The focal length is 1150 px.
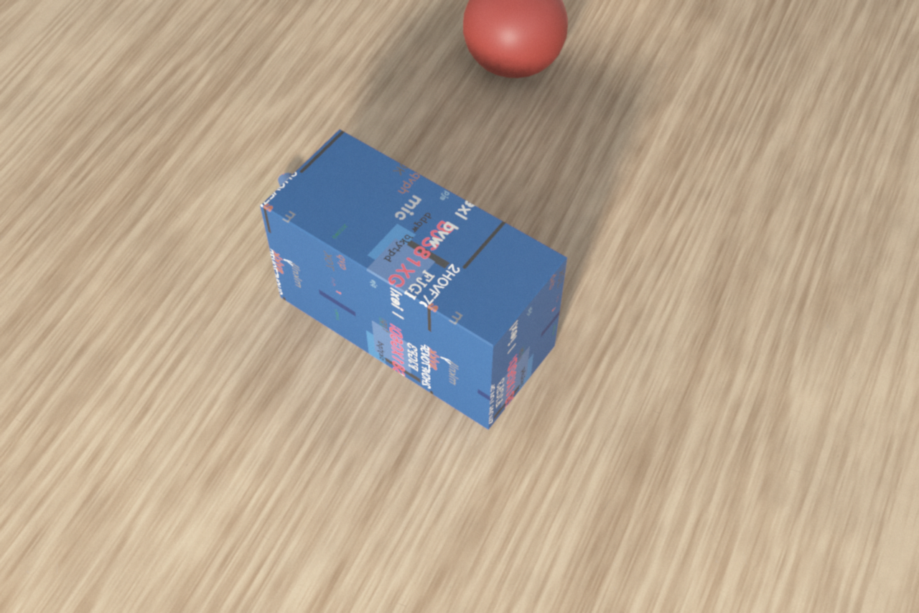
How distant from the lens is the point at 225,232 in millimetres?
710

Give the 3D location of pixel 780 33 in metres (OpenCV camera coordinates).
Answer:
(0.225, -0.192, 0.808)

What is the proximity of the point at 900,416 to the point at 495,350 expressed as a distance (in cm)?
24.3

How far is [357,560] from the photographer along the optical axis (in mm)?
594

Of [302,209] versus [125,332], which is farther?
[125,332]

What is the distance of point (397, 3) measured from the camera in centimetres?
82.3

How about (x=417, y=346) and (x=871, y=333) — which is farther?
(x=871, y=333)

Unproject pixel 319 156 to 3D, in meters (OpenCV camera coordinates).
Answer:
(-0.076, -0.081, 0.628)

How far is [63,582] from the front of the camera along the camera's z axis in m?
0.587

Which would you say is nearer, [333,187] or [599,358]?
[333,187]

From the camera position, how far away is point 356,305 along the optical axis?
625 millimetres

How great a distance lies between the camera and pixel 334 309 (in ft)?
2.121

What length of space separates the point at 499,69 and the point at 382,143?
3.58 inches

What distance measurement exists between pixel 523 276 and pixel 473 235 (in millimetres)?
36

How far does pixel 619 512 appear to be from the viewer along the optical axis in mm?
609

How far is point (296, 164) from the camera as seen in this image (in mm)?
740

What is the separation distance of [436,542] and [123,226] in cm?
28.4

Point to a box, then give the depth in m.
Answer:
(415, 275), 0.584 m
